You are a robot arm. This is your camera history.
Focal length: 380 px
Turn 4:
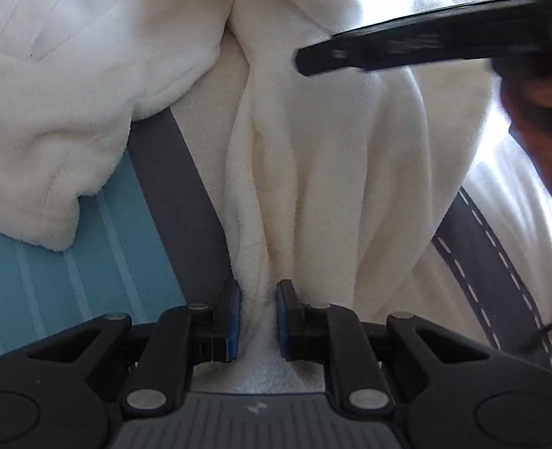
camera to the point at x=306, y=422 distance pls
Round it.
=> 6cm
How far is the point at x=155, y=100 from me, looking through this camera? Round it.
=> 20cm
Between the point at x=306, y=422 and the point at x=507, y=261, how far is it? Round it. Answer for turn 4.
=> 25cm
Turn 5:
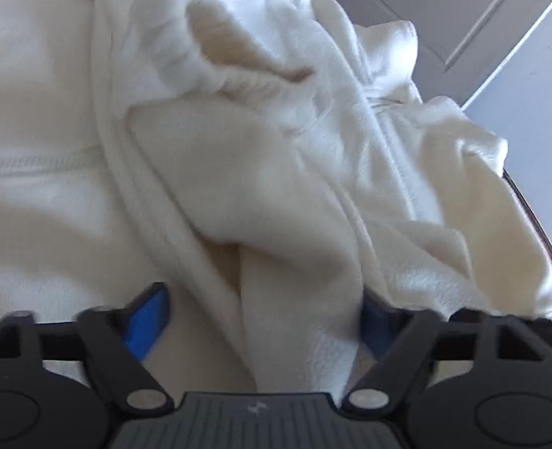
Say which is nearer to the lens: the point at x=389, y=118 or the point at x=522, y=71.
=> the point at x=389, y=118
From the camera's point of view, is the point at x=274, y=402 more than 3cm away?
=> yep
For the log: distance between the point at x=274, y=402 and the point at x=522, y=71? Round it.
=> 142cm
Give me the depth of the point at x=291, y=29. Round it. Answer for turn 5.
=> 30cm
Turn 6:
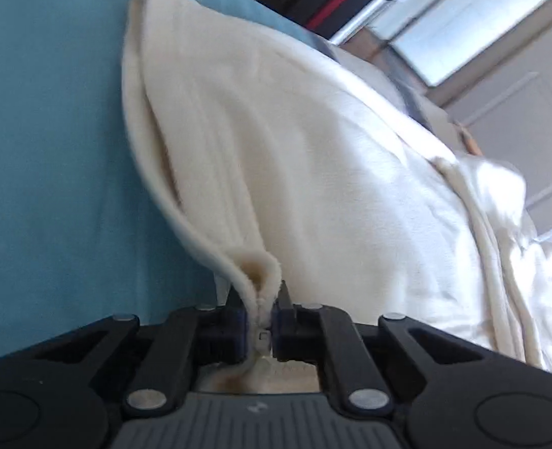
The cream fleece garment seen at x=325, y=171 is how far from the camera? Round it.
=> 21cm
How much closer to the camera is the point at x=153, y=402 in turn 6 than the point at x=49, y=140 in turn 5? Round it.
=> 10cm
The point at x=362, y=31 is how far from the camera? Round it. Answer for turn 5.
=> 33cm
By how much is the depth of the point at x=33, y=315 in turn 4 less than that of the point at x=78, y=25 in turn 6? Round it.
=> 3cm
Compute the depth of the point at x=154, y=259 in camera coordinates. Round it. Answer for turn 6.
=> 15cm
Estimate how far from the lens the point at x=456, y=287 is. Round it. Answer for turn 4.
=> 22cm
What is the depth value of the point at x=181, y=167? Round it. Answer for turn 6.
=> 15cm
